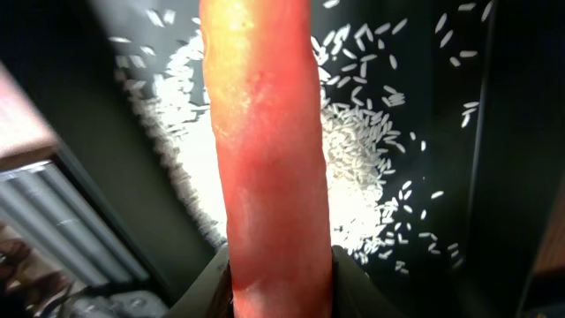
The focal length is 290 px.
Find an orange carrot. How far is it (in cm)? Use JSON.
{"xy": [259, 63], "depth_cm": 6.6}
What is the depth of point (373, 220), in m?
0.177
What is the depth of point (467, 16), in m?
0.114
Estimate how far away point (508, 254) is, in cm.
15.0
